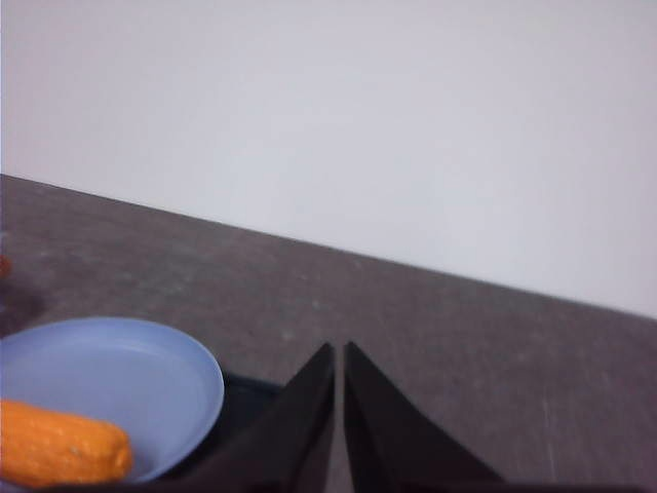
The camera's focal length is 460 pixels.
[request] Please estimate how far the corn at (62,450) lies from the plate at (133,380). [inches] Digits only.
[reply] 5.0
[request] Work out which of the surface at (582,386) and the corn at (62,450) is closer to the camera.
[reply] corn at (62,450)
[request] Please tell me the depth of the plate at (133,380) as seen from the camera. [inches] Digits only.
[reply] 15.8
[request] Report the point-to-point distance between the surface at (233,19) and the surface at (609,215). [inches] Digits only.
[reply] 24.5
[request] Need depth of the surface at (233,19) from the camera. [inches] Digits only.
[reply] 26.8
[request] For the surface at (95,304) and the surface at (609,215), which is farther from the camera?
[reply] surface at (609,215)
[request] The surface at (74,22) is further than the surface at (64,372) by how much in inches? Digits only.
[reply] 12.7
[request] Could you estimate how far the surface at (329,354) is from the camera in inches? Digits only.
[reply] 4.5
